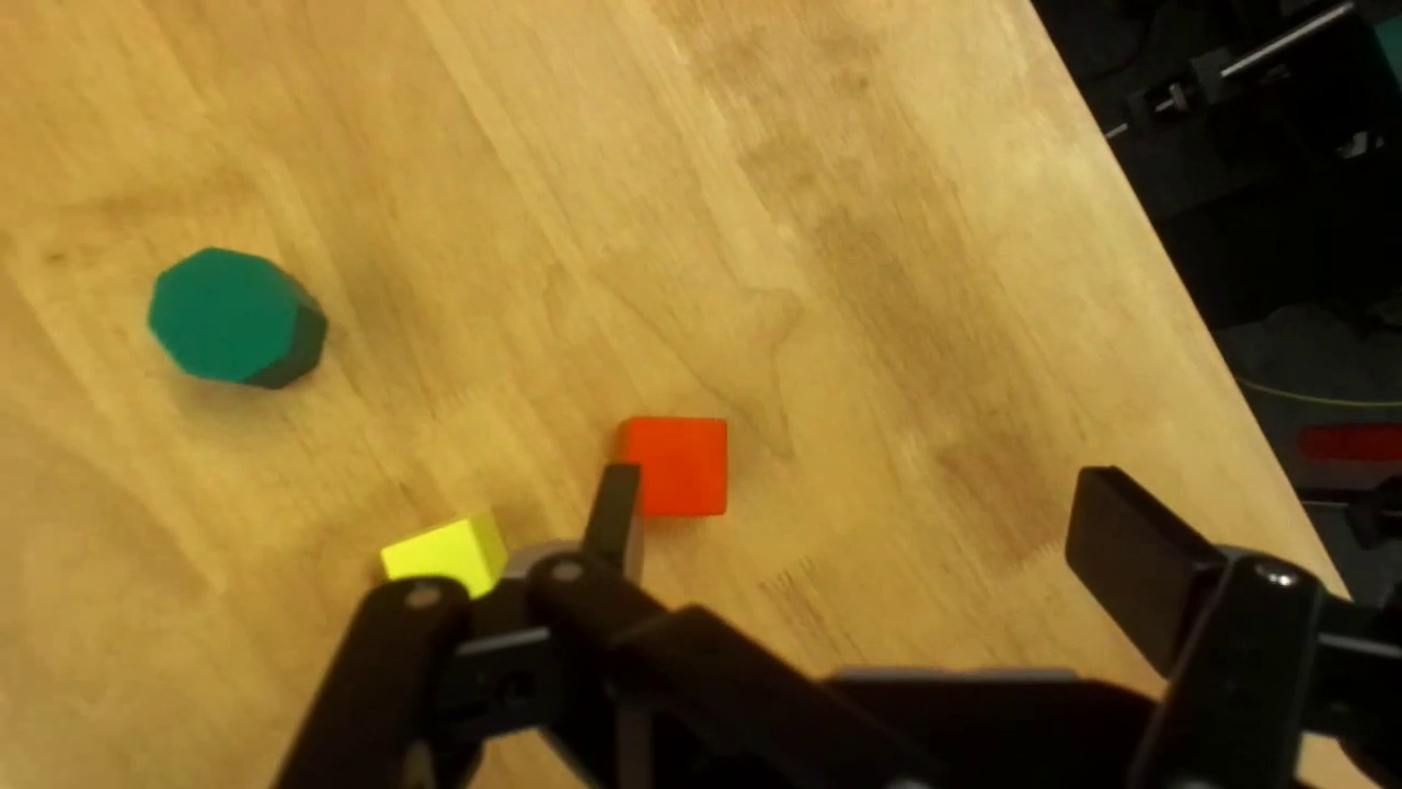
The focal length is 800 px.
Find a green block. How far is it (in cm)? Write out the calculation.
Location: (225, 319)
Opposite edges: (225, 382), (250, 254)
Apparent size = √((250 - 225)² + (382 - 254)²) = 130 px
Actual size ≈ 3.7 cm
Depth = focal length × actual size / apparent size = 800 × 3.7 / 130 = 22.8 cm
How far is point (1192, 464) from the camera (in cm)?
33.7
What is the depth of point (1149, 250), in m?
0.338
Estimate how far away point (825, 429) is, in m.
0.305
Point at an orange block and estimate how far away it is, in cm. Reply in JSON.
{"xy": [679, 466], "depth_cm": 26.4}
